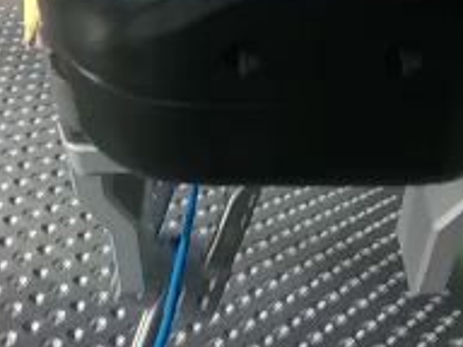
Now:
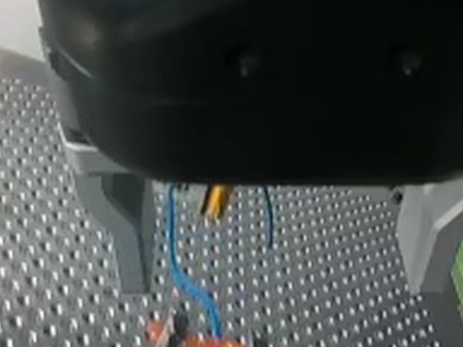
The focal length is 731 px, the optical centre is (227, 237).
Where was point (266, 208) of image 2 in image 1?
hidden
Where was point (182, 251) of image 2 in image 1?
hidden
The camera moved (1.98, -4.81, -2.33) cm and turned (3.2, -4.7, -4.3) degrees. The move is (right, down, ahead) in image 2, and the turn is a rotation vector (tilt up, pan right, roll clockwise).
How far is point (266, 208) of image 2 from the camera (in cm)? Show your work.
Same point in image 1: hidden, so can't triangulate
Depth by eye ≈ 64.1 cm
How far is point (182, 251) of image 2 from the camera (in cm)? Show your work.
Same point in image 1: hidden, so can't triangulate
Depth by eye ≈ 54.8 cm
